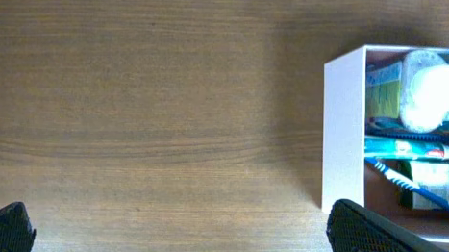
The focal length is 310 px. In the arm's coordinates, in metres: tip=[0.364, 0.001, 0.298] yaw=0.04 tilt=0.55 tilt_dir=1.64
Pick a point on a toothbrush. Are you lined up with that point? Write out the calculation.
Toothbrush: pixel (392, 175)
Spot straight below the gripper: (188, 156)
Offset right in the picture ≈ 0.245 m
Offset up in the picture ≈ -0.019 m
Picture right, in the arm's axes = (cos(yaw), sin(yaw)) = (cos(0.04), sin(0.04)) = (0.999, 0.040)
Picture up, in the arm's axes = (-sin(yaw), cos(yaw)) = (-0.040, 0.999)
Move = offset right × picture right + offset up × picture up = 0.245 × (0.999, 0.040) + (-0.019) × (-0.040, 0.999) = (0.246, -0.009) m
Target = tip + move = (0.364, 0.001) + (0.246, -0.009) = (0.610, -0.008) m
Length of the move = √(0.246² + (-0.009)²) = 0.246 m
Lined up (within 0.02 m)? 0.246 ≥ 0.02, so no
